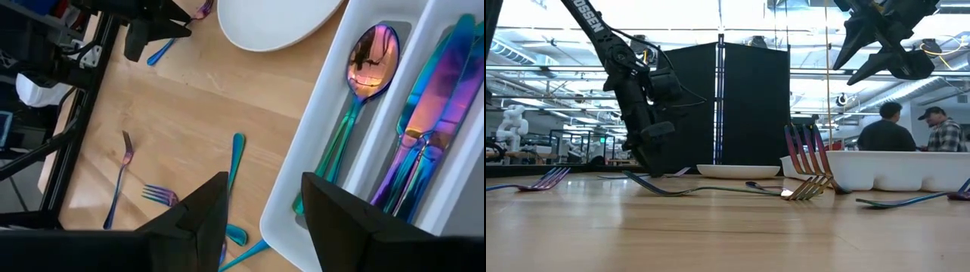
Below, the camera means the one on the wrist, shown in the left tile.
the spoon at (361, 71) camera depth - 23.4 centimeters
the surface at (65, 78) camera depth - 53.9 centimeters
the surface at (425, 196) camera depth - 20.7 centimeters
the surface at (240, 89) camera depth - 34.7 centimeters
